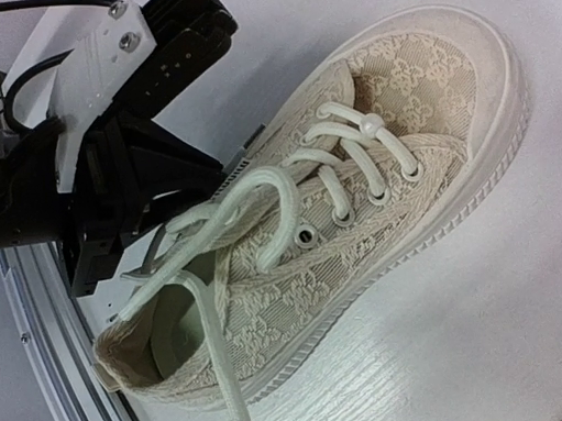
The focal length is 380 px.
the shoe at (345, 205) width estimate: 7.5 cm
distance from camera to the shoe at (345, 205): 13.1 cm
